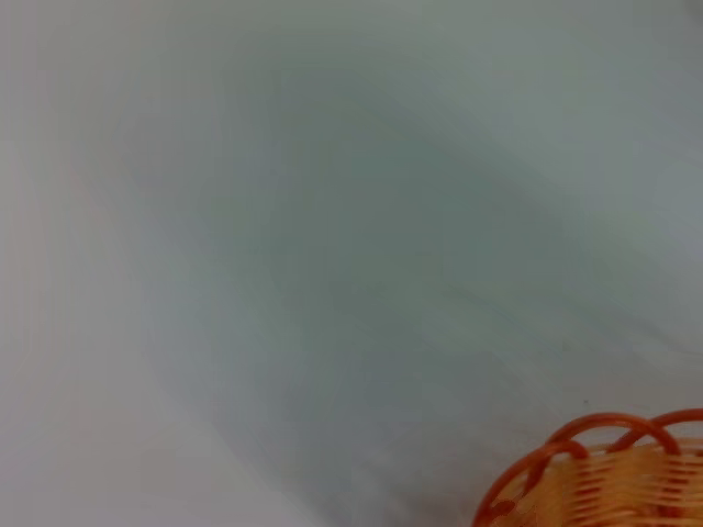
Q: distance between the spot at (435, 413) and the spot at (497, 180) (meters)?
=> 0.096 m
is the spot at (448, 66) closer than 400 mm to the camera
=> yes
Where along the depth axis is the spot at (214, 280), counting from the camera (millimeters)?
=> 241 mm
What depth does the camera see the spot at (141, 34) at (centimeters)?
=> 27.9 cm
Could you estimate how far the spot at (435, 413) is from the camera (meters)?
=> 0.229 m
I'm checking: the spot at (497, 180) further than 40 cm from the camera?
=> no
